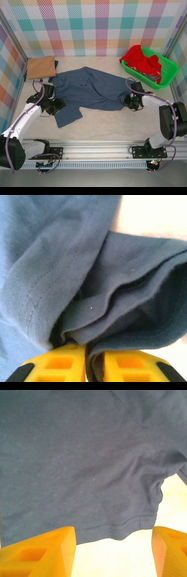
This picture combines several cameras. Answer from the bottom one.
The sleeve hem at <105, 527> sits 12.6 centimeters from the gripper's fingertips.
